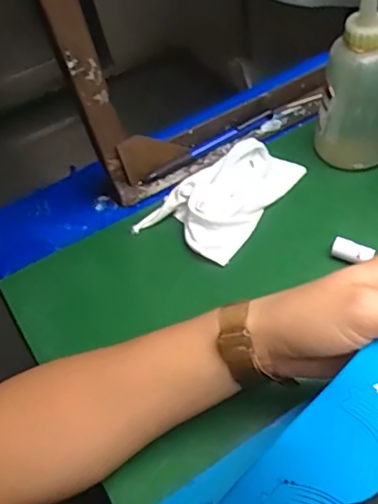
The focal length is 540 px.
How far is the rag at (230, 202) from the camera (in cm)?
44.0
